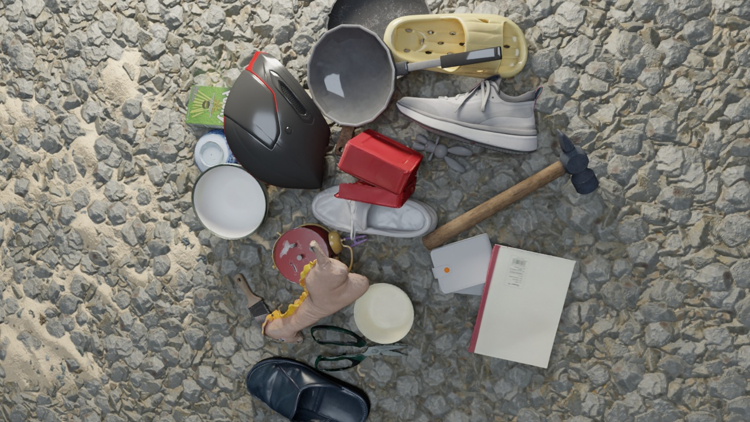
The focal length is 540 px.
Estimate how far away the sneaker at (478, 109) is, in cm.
96.4
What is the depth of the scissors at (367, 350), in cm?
104.6
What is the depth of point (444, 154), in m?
0.993
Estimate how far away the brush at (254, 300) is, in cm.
112.1
